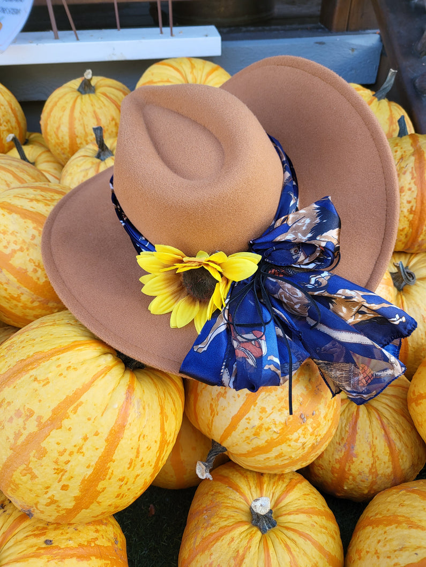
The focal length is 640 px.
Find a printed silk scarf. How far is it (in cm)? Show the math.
Pixel: (297, 311)
Opposite edges: (113, 202), (402, 370)
Apparent span = sqrt((402 - 113)**2 + (370 - 202)**2) = 334 px
Physical span ~ 29.6 cm
Distance = focal length * physical span / apparent span = 640 * 29.6 / 334 = 56.7 cm
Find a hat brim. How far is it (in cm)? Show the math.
Pixel: (320, 169)
Opposite edges: (62, 300), (380, 130)
Apparent span = sqrt((380 - 62)**2 + (300 - 130)**2) = 361 px
Physical span ~ 36.3 cm
Distance = focal length * physical span / apparent span = 640 * 36.3 / 361 = 64.4 cm
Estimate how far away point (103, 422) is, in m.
0.590
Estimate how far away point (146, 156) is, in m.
0.582
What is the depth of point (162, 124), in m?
0.612
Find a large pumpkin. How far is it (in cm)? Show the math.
Pixel: (267, 420)
Opposite edges: (188, 418), (337, 422)
Apparent span = sqrt((337 - 188)**2 + (422 - 418)**2) = 149 px
Physical span ~ 15.2 cm
Distance = focal length * physical span / apparent span = 640 * 15.2 / 149 = 65.3 cm
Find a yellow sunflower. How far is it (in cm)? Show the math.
Pixel: (192, 282)
Opposite edges: (142, 290), (255, 270)
Apparent span = sqrt((255 - 142)**2 + (290 - 270)**2) = 115 px
Physical span ~ 10.9 cm
Distance = focal length * physical span / apparent span = 640 * 10.9 / 115 = 60.7 cm
